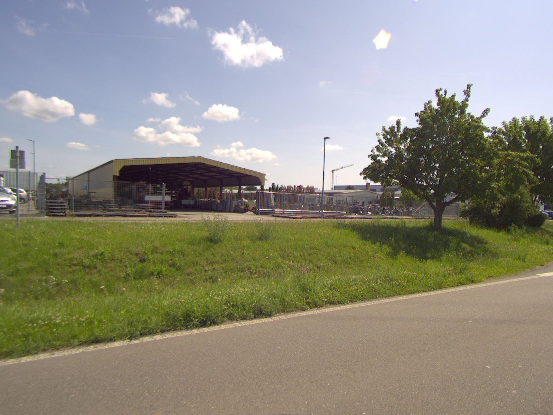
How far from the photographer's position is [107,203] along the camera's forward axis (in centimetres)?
2444

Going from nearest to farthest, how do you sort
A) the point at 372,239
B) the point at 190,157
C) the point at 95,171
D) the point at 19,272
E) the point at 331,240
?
1. the point at 19,272
2. the point at 331,240
3. the point at 372,239
4. the point at 190,157
5. the point at 95,171

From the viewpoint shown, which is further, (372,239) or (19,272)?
(372,239)

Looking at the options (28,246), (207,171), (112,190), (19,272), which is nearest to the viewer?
(19,272)

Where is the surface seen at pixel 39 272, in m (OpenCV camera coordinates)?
(-4.35, 1.15, 6.37)

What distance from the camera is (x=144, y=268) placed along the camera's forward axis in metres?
7.10

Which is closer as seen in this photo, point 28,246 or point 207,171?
point 28,246

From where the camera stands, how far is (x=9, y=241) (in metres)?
7.08

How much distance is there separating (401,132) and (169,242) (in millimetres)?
10322

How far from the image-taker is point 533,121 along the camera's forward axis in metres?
20.4

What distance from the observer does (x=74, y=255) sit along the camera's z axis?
698 cm

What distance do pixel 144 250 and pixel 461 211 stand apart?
18.3 meters

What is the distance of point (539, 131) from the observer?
68.0ft

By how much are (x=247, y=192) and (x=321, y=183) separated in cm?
4400

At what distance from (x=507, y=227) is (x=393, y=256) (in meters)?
11.5

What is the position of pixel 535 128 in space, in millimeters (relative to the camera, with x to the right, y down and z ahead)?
(16712, -4914, 21493)

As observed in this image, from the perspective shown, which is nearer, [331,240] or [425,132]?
[331,240]

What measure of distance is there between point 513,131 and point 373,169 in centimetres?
1468

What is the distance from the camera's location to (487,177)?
39.9 feet

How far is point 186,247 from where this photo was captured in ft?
26.8

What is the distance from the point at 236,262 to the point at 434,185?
9.16 metres

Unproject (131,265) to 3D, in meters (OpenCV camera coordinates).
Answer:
(-2.96, 1.14, 7.04)

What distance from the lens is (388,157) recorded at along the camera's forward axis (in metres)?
13.9
